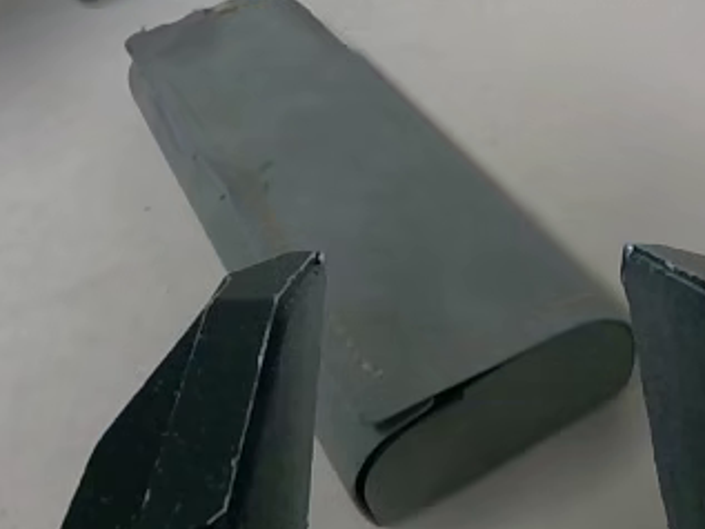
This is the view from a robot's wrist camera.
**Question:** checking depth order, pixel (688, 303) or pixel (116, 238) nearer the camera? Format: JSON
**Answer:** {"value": "pixel (688, 303)"}

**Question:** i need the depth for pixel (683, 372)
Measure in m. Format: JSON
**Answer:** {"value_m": 0.087}

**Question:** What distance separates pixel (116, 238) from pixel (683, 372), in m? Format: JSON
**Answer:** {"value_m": 0.172}

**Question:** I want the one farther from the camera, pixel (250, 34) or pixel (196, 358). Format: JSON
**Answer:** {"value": "pixel (250, 34)"}

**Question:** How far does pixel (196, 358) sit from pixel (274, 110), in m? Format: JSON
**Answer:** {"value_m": 0.136}

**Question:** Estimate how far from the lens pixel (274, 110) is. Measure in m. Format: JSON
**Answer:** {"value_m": 0.205}

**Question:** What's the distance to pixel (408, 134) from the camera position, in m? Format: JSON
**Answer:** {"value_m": 0.194}

